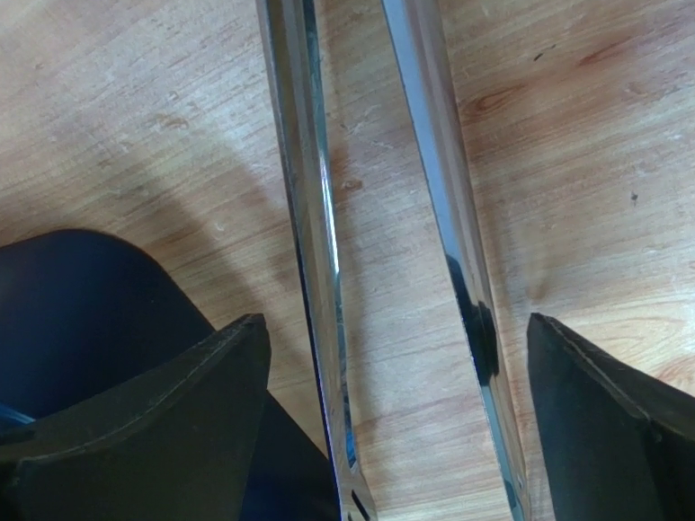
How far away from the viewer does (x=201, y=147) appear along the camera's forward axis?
13.6 centimetres

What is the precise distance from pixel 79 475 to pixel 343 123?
0.08 meters

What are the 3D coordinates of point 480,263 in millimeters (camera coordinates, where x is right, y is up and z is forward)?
(33, -1, 138)

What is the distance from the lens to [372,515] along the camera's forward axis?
249mm

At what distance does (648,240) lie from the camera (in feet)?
0.42

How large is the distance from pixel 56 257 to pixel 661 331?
0.522 ft

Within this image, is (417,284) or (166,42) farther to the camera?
(417,284)

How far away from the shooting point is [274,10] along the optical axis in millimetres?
109

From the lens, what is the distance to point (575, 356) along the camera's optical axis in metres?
0.10

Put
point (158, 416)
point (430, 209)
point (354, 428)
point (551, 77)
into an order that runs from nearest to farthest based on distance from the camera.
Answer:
1. point (158, 416)
2. point (551, 77)
3. point (430, 209)
4. point (354, 428)

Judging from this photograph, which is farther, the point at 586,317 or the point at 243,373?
the point at 586,317

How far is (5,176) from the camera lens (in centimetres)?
15.4

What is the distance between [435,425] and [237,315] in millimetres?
77

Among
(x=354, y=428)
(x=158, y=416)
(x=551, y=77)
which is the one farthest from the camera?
(x=354, y=428)

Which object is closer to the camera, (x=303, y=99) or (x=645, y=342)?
(x=303, y=99)

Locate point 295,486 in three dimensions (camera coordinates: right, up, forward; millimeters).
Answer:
(-17, -76, 197)

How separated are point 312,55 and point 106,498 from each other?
0.08m

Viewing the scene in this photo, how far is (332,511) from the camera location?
0.21 m

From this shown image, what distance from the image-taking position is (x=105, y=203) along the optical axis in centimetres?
15.4

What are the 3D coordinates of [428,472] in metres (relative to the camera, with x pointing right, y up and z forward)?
(0.031, -0.081, 0.220)

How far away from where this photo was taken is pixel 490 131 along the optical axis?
0.389ft

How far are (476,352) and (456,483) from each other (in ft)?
0.31
